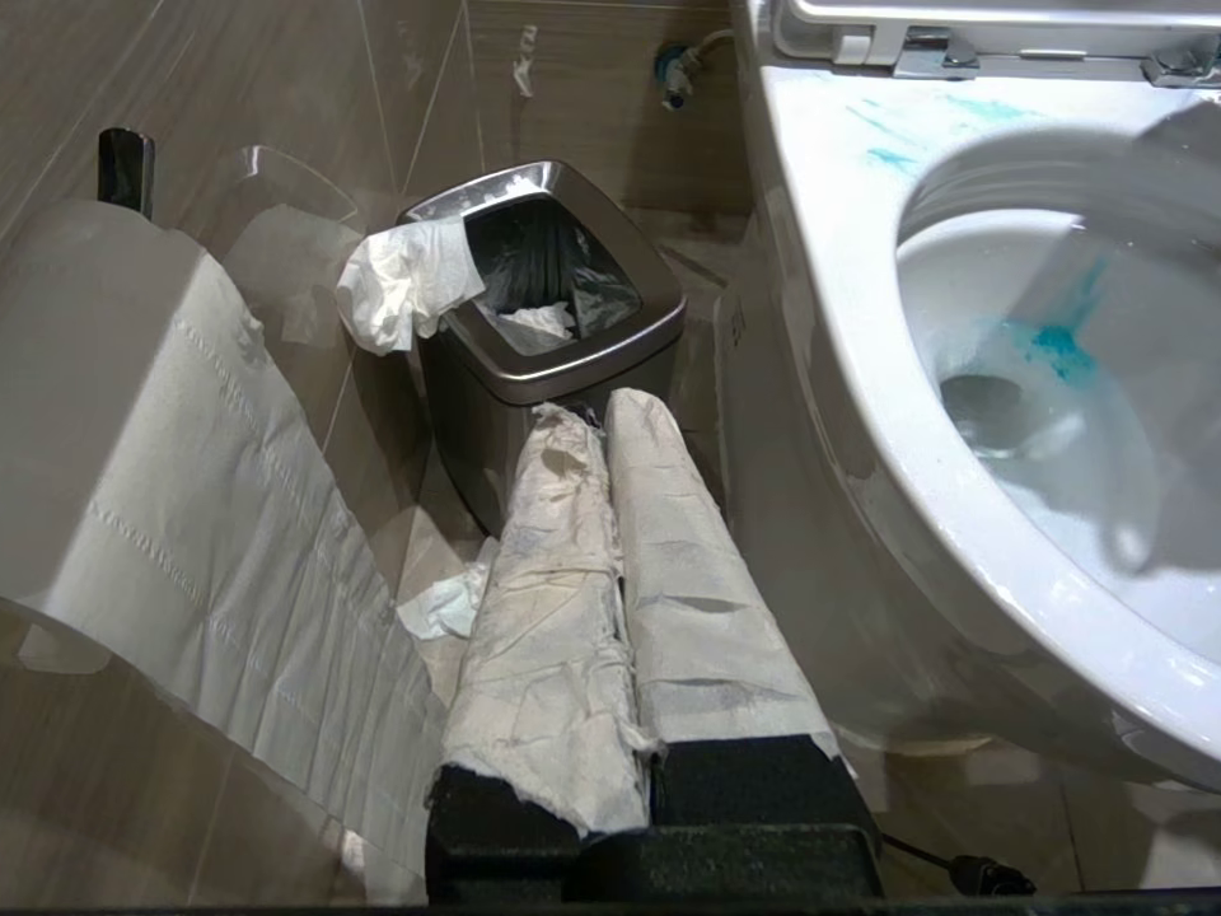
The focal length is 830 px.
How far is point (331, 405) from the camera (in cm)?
59.9
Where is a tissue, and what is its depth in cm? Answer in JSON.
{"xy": [410, 277], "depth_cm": 62.8}
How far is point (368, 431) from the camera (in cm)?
69.0
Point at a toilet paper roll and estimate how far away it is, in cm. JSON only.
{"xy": [93, 487], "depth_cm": 17.6}
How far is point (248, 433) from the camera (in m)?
0.24
